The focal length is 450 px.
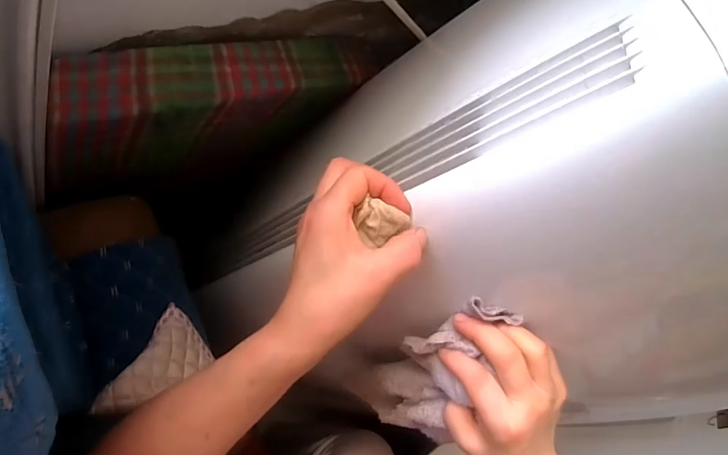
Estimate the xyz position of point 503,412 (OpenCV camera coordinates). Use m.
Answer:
(0.100, 0.131, 0.290)

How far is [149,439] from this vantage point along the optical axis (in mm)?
260

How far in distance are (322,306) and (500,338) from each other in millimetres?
132

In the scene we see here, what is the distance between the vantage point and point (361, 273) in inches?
10.70

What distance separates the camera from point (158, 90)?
41.8 cm

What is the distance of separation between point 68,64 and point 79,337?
273 mm

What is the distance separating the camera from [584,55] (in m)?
0.241

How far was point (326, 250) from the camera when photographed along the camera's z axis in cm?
27.7

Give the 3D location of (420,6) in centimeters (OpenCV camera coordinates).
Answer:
(9.1, -34.6, 64.0)

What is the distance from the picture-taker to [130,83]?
0.395 metres

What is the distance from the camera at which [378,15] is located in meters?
0.620

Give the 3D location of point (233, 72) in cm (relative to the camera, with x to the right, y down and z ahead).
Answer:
(-15.0, -18.0, 48.4)

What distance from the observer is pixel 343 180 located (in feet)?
0.967

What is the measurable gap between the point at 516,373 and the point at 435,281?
96 millimetres

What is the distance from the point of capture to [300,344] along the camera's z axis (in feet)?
0.876

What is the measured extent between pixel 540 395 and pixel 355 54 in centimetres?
51.0
